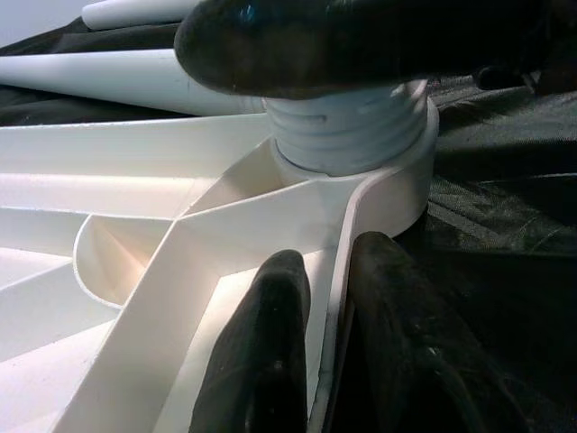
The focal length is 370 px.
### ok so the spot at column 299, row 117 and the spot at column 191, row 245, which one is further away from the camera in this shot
the spot at column 191, row 245

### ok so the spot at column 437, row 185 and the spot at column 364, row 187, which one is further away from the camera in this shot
the spot at column 437, row 185

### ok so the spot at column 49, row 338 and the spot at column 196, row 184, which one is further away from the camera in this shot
the spot at column 196, row 184

